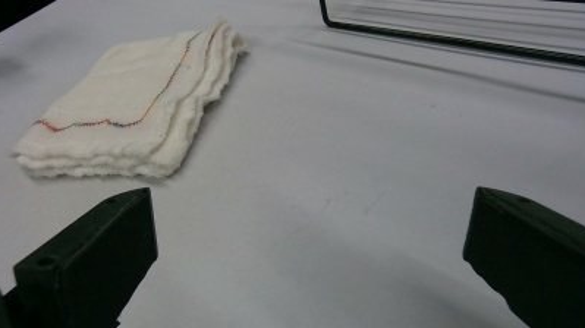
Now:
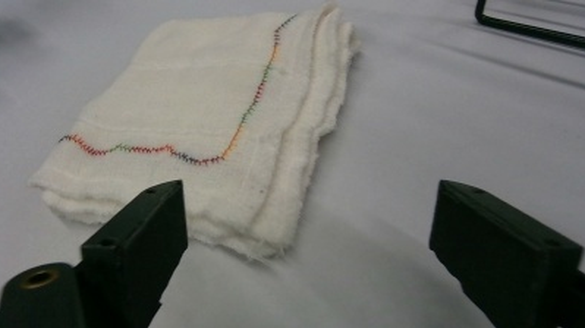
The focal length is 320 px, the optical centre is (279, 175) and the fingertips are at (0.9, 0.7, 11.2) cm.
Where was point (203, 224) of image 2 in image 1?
[123, 161]
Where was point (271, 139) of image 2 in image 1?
[170, 105]
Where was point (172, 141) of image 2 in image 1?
[109, 116]
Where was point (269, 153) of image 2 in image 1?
[167, 113]
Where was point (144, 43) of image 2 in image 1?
[99, 59]
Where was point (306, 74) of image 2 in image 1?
[202, 66]
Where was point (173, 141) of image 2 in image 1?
[110, 116]
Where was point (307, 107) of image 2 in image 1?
[199, 86]
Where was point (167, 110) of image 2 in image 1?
[109, 98]
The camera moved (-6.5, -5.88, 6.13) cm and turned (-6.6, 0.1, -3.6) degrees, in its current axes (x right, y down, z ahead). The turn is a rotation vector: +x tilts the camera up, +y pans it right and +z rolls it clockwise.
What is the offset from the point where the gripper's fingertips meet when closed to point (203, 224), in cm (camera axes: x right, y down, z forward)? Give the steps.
Same point in image 1: (123, 161)
Lens distortion: small
With the camera's turn undone = (123, 161) rotated by (6.6, -0.1, 3.6) degrees = (123, 114)
Shift in y = 114 - 224 = -110 px
Pixels from centre = 114 - 175 = -61 px
Depth = (focal length * move down - pixels from centre * move ahead) / shift = (320 * (-5.88) - (-61) * 6.13) / (-110) = (-1881.6 - (-373.93)) / (-110) = -1507.67 / (-110) = 13.7 cm
Right of the camera = (x - centre x) * depth / focal length = (203 - 279) * 13.7 / 320 = -3.3 cm
Down from the camera = (y - centre y) * depth / focal length = (224 - 175) * 13.7 / 320 = 2.1 cm
From the fingertips = (right, down, depth) - fingertips = (-3.3, 2.1, 13.7) - (0.9, 0.7, 11.2) = (-4.2, 1.4, 2.5) cm
Between the fingers? no
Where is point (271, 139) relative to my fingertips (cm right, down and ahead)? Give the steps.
Same point in image 1: (170, 105)
Lens distortion: small
With the camera's turn undone = (170, 105) rotated by (6.6, -0.1, 3.6) degrees = (172, 58)
Shift in x = 172 - 271 = -99 px
Pixels from centre = 172 - 279 = -107 px
Depth = (focal length * move right - pixels from centre * move ahead) / shift = (320 * (-6.5) - (-107) * 6.13) / (-99) = (-2080 - (-655.91)) / (-99) = -1424.09 / (-99) = 14.4 cm
Right of the camera = (x - centre x) * depth / focal length = (271 - 279) * 14.4 / 320 = -0.4 cm
Down from the camera = (y - centre y) * depth / focal length = (139 - 175) * 14.4 / 320 = -1.6 cm
From the fingertips = (right, down, depth) - fingertips = (-0.4, -1.6, 14.4) - (0.9, 0.7, 11.2) = (-1.3, -2.3, 3.2) cm
Between the fingers? no
